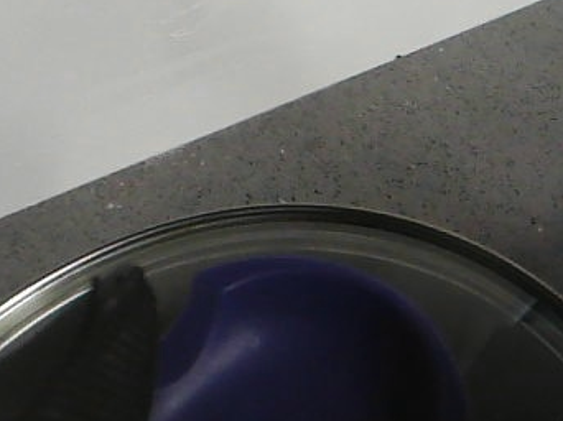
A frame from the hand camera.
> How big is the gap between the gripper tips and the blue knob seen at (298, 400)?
Approximately 5.6 cm.
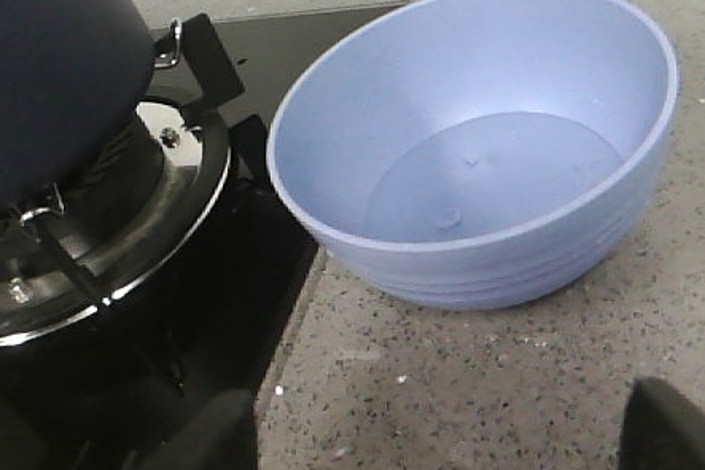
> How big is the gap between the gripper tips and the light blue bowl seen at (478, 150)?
Approximately 24.3 cm.
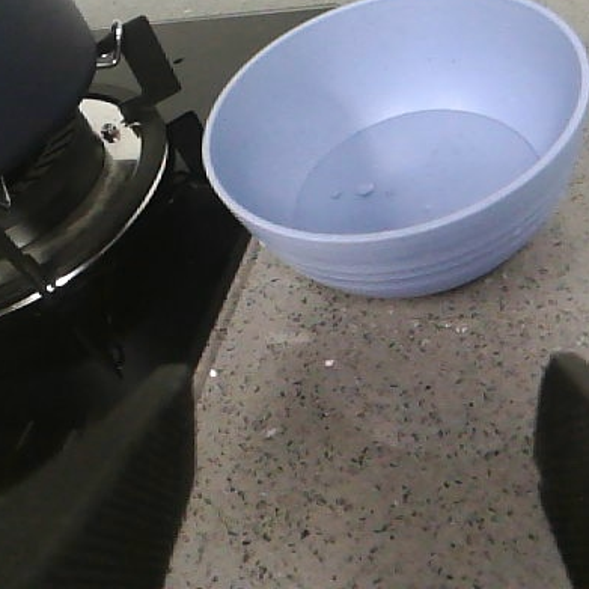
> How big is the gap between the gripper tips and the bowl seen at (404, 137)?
Approximately 24.6 cm.
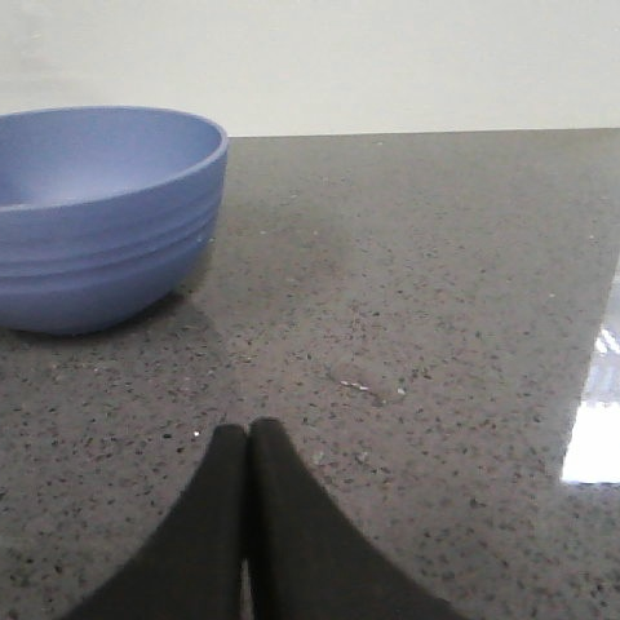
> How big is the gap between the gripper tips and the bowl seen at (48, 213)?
Approximately 12.9 cm.
